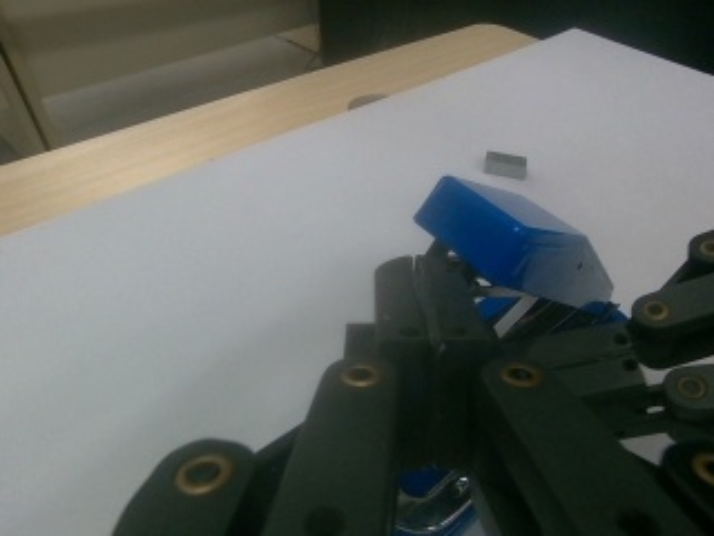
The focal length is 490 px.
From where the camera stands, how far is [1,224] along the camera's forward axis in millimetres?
267

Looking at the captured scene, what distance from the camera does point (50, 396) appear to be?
173 mm

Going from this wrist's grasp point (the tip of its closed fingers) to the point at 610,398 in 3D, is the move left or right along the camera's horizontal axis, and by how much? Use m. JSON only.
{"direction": "right", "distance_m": 0.041}

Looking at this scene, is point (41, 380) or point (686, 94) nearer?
point (41, 380)

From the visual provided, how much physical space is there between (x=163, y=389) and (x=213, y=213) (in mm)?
100

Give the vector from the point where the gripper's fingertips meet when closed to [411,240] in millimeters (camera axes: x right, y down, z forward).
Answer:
(15, -21, 125)

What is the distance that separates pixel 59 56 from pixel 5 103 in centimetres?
16.6

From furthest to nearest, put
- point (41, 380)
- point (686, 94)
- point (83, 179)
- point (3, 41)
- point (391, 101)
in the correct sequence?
point (3, 41)
point (686, 94)
point (391, 101)
point (83, 179)
point (41, 380)

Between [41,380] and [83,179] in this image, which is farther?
[83,179]

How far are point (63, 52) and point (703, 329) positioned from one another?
4.714 feet

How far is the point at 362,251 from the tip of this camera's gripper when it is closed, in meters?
0.120

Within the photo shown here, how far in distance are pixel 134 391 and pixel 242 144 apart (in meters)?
0.208

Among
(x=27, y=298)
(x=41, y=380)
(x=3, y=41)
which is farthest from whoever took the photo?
(x=3, y=41)

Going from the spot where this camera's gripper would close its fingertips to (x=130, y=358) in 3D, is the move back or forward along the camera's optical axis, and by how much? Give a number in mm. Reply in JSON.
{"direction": "forward", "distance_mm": 72}

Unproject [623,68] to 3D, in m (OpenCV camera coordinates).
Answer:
(0.223, -0.167, 0.398)

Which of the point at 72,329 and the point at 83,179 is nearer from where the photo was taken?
the point at 72,329

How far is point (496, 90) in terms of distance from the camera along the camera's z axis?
36.2 cm

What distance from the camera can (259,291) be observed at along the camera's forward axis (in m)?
0.211

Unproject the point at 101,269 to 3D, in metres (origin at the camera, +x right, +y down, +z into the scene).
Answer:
(-0.113, 0.000, 0.216)

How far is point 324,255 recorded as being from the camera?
0.750 feet

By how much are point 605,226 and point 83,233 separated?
10.32 inches

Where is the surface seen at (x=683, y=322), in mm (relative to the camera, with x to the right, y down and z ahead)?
(67, 11, 97)

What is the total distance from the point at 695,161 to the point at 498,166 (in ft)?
0.442

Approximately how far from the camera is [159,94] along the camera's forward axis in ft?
4.592

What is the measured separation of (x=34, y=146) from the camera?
1235 mm

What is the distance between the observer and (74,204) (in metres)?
0.282

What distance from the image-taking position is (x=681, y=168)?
0.970 feet
